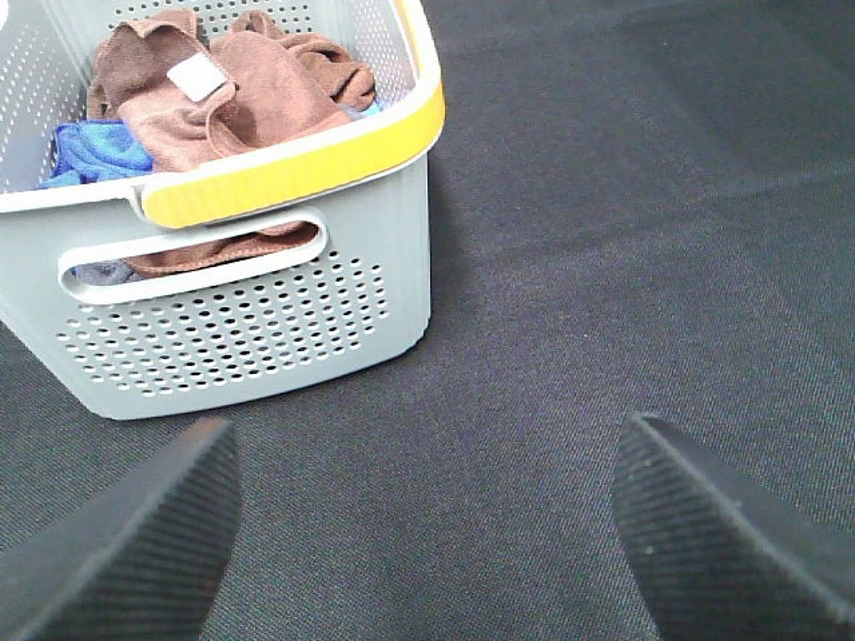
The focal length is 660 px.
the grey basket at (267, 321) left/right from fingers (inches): left: 3.3
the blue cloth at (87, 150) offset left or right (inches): left: 9.2
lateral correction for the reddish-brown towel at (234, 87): left
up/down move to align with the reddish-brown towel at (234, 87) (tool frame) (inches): up: 1.6
